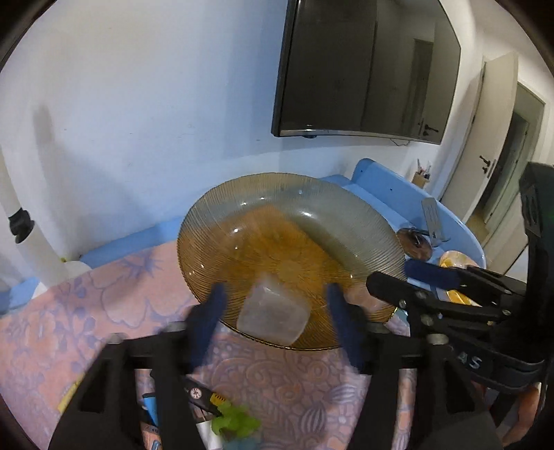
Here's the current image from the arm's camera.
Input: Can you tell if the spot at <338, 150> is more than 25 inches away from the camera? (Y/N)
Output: N
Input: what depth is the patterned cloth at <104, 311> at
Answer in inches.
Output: Around 7.1 inches
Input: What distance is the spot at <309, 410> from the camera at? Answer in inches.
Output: Around 5.9 inches
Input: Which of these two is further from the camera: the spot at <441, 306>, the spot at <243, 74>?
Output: The spot at <243, 74>
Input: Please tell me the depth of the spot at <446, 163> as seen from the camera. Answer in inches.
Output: Around 69.1 inches
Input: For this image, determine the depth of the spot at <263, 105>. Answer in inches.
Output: Around 12.3 inches
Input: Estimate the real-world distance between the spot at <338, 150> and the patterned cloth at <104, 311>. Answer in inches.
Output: Around 22.6 inches
